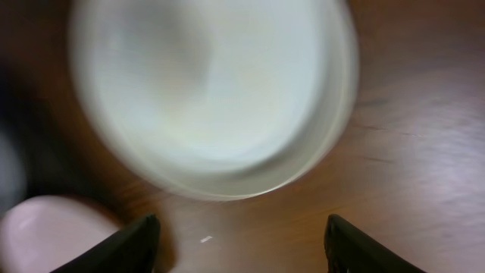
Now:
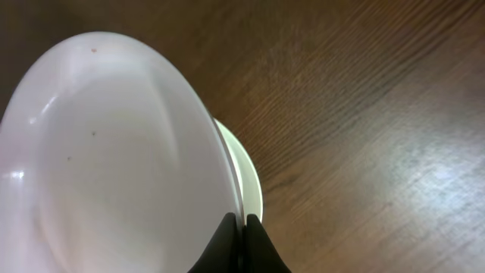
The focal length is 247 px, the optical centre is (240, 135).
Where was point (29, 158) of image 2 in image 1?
out of view
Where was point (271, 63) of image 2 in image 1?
out of view
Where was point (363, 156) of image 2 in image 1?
[447, 92]
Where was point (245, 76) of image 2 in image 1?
out of view
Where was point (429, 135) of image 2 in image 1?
out of view
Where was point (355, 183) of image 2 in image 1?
[419, 127]
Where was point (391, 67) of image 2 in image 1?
out of view
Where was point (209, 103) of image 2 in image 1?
out of view
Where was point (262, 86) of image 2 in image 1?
out of view
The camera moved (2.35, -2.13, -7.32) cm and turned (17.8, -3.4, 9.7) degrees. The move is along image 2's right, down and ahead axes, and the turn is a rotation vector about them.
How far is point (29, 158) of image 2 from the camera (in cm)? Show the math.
Match in image 1: out of view, so can't triangulate
Depth ≈ 15.3 cm
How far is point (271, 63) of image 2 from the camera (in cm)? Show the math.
Match in image 1: out of view, so can't triangulate
Depth ≈ 21.9 cm
